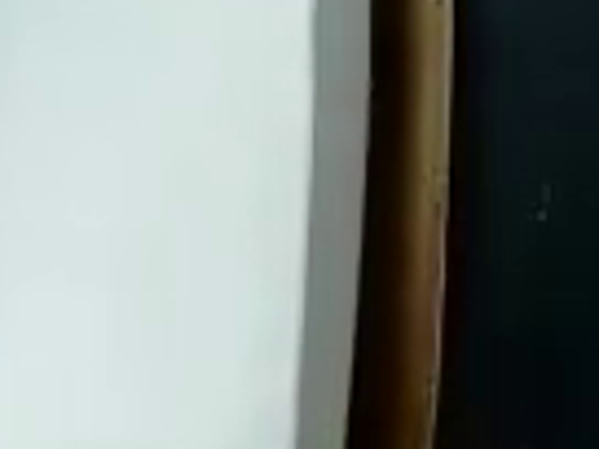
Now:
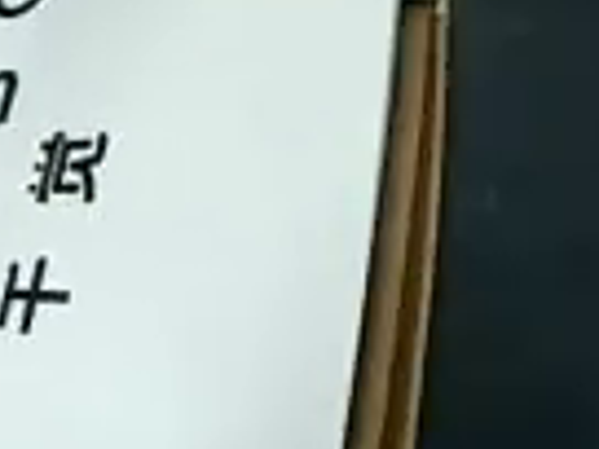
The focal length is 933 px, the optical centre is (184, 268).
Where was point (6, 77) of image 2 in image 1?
out of view
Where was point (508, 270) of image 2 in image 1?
[558, 313]
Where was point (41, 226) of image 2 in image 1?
out of view
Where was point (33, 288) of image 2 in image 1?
out of view
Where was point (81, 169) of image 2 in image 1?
out of view
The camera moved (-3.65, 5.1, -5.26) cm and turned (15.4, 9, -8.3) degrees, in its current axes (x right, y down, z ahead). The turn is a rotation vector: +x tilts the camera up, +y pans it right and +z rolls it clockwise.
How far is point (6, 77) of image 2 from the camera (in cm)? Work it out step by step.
Match in image 1: out of view, so can't triangulate
Depth ≈ 16.9 cm
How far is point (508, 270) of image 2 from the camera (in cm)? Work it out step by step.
Match in image 1: (558, 313)
Lens distortion: too large to triangulate
Depth ≈ 19.1 cm
